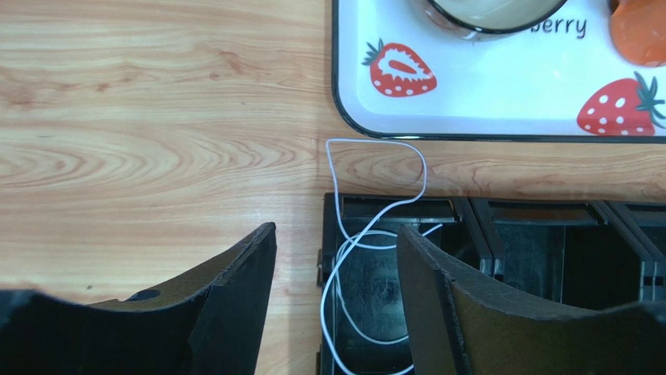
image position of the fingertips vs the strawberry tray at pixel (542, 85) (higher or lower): Lower.
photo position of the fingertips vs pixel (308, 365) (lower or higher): Higher.
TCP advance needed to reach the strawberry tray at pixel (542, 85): 190 millimetres.
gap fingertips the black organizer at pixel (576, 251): 271 millimetres.
